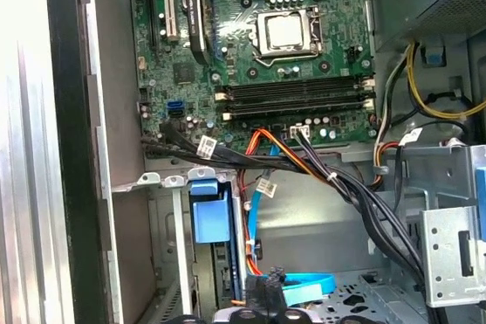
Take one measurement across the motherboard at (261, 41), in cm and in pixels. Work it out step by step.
Real span ≈ 24.5 cm
Edges: (136, 49), (368, 36)
Span in the image = √((368 - 136)² + (49 - 36)²) = 232 px
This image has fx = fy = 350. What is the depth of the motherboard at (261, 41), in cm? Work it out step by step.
Distance = focal length · real span / span in the image = 350 · 24.5 / 232 = 37.0 cm
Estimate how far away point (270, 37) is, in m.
0.357
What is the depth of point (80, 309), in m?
0.203
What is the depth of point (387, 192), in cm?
31.5
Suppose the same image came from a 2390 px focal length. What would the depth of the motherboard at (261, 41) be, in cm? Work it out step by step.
Distance = focal length · real span / span in the image = 2390 · 24.5 / 232 = 252.4 cm
